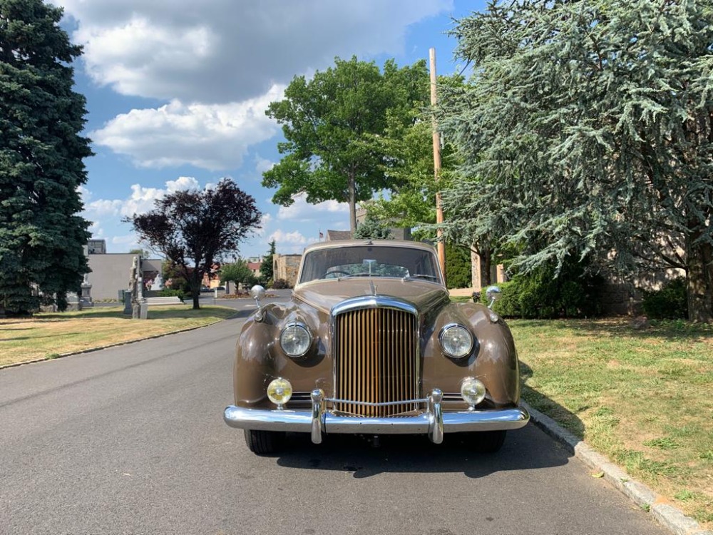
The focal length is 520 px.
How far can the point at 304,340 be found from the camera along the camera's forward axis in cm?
403

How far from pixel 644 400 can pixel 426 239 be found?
10778 millimetres

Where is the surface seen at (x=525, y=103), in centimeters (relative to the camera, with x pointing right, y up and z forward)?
(291, 284, 904)

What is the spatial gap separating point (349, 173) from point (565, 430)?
32.5m

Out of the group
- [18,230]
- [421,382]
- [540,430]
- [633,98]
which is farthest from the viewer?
[18,230]

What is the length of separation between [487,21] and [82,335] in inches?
524

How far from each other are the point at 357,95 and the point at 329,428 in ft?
108

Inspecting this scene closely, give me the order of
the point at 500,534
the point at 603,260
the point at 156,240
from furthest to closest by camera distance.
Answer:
the point at 156,240 > the point at 603,260 > the point at 500,534

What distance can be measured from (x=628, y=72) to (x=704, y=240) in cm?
338

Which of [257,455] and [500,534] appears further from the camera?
[257,455]

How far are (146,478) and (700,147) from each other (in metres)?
9.80

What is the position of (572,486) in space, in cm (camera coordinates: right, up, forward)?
(151, -153, 365)

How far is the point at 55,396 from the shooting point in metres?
6.93

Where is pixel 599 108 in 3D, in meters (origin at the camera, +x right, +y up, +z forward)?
(3.81, 2.48, 8.18)

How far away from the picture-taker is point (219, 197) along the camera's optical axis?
90.5 feet

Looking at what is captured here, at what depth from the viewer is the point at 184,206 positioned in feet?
88.8

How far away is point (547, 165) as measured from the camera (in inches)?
375

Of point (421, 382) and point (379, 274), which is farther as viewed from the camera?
point (379, 274)

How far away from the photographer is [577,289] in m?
14.1

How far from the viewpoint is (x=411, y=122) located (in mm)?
31406

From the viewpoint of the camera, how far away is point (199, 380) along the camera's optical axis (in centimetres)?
780

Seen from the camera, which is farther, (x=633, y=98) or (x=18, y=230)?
(x=18, y=230)

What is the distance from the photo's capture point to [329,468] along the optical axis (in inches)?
160
